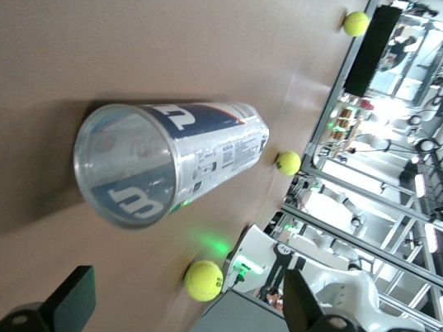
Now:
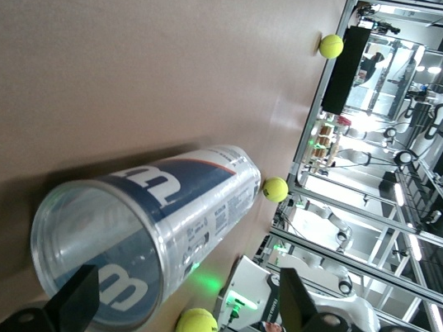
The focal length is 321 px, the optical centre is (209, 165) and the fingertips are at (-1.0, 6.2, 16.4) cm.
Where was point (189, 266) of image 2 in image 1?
[198, 183]
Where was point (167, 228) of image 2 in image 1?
[182, 146]
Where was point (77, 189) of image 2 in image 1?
[113, 113]
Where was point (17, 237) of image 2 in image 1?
[64, 149]
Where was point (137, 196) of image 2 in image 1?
[160, 119]
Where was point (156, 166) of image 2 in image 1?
[176, 105]
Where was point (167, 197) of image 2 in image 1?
[184, 125]
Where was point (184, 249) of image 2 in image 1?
[195, 167]
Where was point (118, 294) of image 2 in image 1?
[139, 208]
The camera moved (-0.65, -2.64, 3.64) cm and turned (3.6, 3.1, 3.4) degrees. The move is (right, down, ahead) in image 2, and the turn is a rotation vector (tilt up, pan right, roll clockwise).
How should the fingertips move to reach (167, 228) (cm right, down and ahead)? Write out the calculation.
Match in image 1: (182, 146)
Lens distortion: small
Without the rotation = (182, 146) rotated by (-3.6, -3.1, -3.4) degrees = (164, 168)
Shift in y = 168 − 228 = -60 px
Pixels from centre = 168 − 165 = 3 px
Depth = (focal length × move down − pixels from centre × move ahead) ÷ shift = (321 × (-2.64) − 3 × 3.64) ÷ (-60) = (-847.44 − 10.92) ÷ (-60) = -858.36 ÷ (-60) = 14.3 cm
Right of the camera = (x − centre x) × depth ÷ focal length = (167 − 209) × 14.3 ÷ 321 = -1.9 cm
Down from the camera = (y − centre y) × depth ÷ focal length = (228 − 165) × 14.3 ÷ 321 = 2.8 cm
From the fingertips = (right, down, depth) − fingertips = (-1.9, 2.8, 14.3) − (-1.0, 6.2, 16.4) = (-0.9, -3.4, -2.1) cm
Between the fingers? no
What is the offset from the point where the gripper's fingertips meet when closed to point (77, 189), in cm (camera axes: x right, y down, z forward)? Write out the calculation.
Match in image 1: (113, 113)
Lens distortion: small
Without the rotation = (113, 113) rotated by (-3.6, -3.1, -3.4) degrees = (92, 139)
Shift in y = 139 − 189 = -50 px
Pixels from centre = 139 − 165 = -26 px
Depth = (focal length × move down − pixels from centre × move ahead) ÷ shift = (321 × (-2.64) − (-26) × 3.64) ÷ (-50) = (-847.44 − (-94.64)) ÷ (-50) = -752.8 ÷ (-50) = 15.1 cm
Right of the camera = (x − centre x) × depth ÷ focal length = (77 − 209) × 15.1 ÷ 321 = -6.2 cm
Down from the camera = (y − centre y) × depth ÷ focal length = (189 − 165) × 15.1 ÷ 321 = 1.1 cm
From the fingertips = (right, down, depth) − fingertips = (-6.2, 1.1, 15.1) − (-1.0, 6.2, 16.4) = (-5.2, -5.1, -1.3) cm
Between the fingers? no
